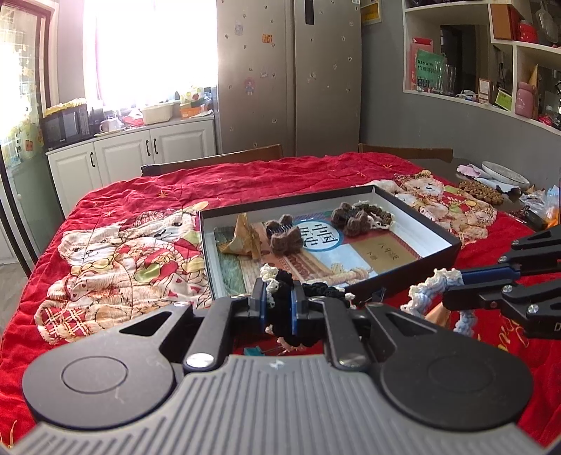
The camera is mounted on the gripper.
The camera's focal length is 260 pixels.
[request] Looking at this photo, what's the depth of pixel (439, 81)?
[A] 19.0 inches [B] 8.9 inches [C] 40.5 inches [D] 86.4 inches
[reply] C
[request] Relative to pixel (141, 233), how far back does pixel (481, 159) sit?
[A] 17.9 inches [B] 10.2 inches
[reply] A
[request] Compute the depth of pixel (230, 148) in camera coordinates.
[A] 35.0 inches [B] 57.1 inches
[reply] B
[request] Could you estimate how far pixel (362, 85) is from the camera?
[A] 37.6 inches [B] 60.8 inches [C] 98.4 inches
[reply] B
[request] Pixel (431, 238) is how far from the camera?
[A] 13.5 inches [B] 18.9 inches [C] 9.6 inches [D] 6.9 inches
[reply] A
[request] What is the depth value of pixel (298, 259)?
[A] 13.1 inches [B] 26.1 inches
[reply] A
